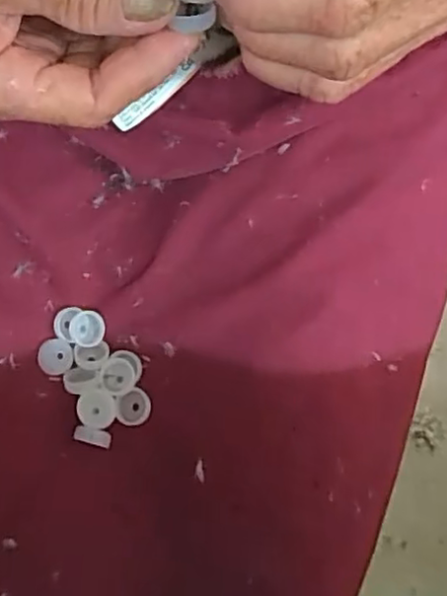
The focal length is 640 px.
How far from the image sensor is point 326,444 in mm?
286

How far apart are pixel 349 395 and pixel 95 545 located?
12.6cm

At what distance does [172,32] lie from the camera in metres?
0.196

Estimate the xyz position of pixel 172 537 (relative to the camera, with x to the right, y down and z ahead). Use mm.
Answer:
(-23, 100, 287)

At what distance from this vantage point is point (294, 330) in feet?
0.940

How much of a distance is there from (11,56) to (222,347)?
16.0 centimetres

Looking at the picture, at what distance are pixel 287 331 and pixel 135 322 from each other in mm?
71

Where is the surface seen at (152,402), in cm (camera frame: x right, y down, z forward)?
(-3.3, 4.7, 29.9)

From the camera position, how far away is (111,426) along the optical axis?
29.3 cm

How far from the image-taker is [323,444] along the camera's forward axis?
11.23 inches

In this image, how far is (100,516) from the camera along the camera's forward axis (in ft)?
0.938

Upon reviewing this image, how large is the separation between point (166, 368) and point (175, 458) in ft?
0.126

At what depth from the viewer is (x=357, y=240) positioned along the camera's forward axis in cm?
28.6

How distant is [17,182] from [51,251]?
0.035m

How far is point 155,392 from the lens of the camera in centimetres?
30.0

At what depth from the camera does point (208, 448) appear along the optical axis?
29.1 cm

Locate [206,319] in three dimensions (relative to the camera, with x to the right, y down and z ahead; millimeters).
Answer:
(-9, 9, 298)

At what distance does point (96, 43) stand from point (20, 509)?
0.194 metres
